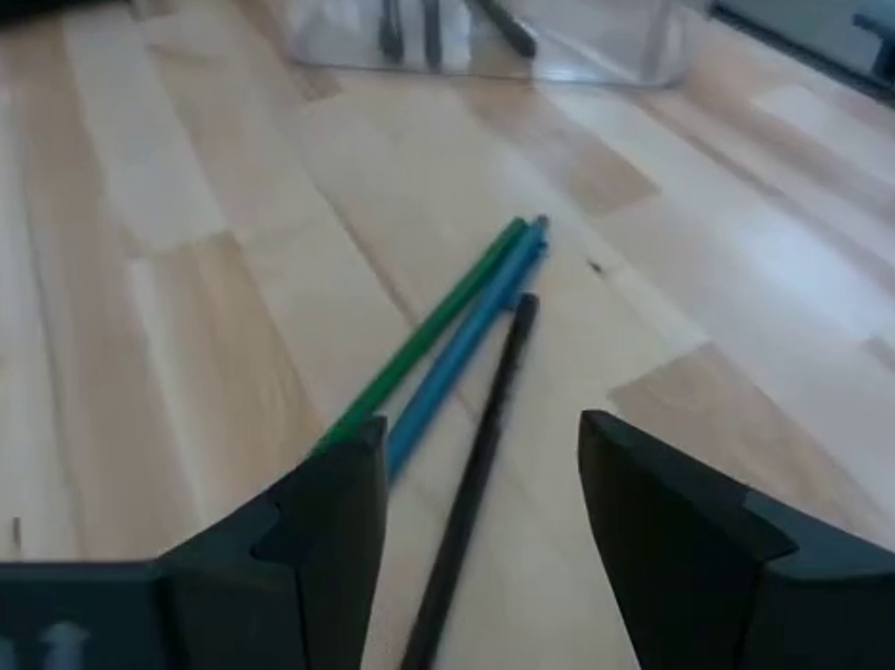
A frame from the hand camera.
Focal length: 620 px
the dark stick at pixel [453, 546] forward distance from tips along the gripper's axis (centimeters)	4.5
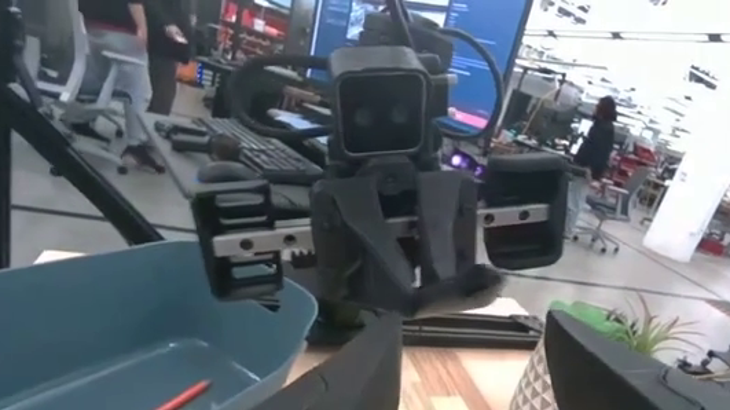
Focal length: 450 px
the teal bin at pixel [114, 330] forward distance from tips along the gripper's axis (centimeters)	27.3
